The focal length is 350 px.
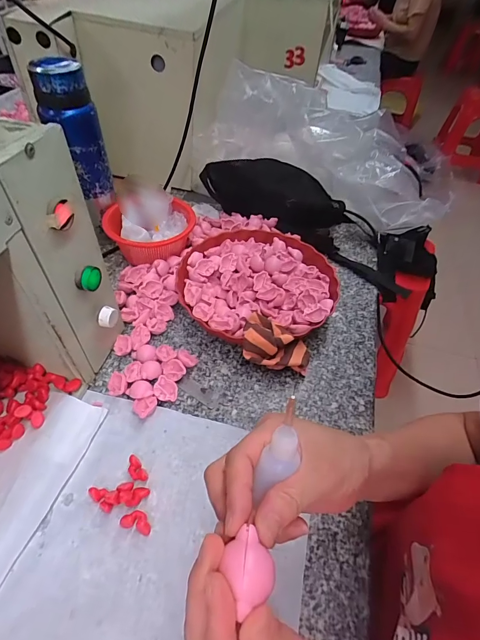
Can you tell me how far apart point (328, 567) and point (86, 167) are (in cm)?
61.6

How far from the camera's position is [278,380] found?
1.567 ft

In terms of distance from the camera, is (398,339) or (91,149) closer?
(91,149)

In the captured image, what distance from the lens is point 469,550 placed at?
20.3cm

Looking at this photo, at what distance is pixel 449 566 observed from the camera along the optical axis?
0.688 feet

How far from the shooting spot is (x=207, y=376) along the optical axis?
0.477 metres

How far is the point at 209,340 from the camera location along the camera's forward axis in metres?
0.516

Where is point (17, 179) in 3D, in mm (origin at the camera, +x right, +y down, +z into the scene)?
(-176, -111, 276)

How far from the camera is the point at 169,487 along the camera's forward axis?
1.252ft

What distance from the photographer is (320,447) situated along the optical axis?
0.223m

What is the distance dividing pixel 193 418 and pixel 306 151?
0.567m

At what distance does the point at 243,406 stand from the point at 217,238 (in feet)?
0.970

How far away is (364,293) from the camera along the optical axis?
0.603 m

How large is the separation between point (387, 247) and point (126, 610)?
3.316 ft

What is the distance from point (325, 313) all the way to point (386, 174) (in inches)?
15.18

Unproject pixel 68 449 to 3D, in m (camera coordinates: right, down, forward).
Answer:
(-0.193, 0.146, 0.393)

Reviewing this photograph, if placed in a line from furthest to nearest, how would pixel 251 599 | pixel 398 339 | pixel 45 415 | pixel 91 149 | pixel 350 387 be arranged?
1. pixel 398 339
2. pixel 91 149
3. pixel 350 387
4. pixel 45 415
5. pixel 251 599

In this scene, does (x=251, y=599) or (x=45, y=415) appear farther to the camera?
(x=45, y=415)

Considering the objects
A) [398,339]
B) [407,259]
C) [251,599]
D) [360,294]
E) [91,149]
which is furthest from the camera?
[398,339]

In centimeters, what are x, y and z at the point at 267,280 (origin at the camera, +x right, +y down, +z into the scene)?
(4.3, -6.2, 55.6)

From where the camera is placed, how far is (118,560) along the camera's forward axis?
0.335 m

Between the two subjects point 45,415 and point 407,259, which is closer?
point 45,415

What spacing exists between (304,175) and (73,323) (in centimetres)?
53.4
